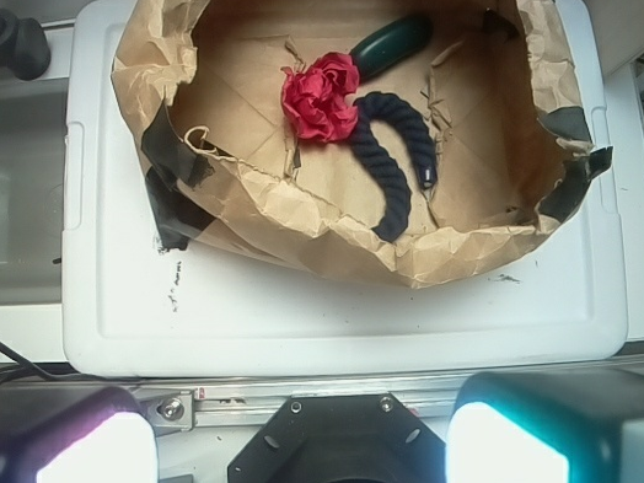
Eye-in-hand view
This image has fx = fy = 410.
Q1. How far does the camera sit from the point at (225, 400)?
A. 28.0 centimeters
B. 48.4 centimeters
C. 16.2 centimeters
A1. A.

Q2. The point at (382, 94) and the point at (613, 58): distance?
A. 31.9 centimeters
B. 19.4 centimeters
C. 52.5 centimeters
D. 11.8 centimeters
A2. B.

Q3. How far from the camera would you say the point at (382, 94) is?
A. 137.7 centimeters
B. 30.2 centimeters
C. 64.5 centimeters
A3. B.

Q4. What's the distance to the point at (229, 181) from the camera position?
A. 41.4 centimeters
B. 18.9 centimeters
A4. B.

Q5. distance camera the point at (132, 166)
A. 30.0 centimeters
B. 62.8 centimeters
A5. A.

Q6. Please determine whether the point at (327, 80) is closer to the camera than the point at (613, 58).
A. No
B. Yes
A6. B.

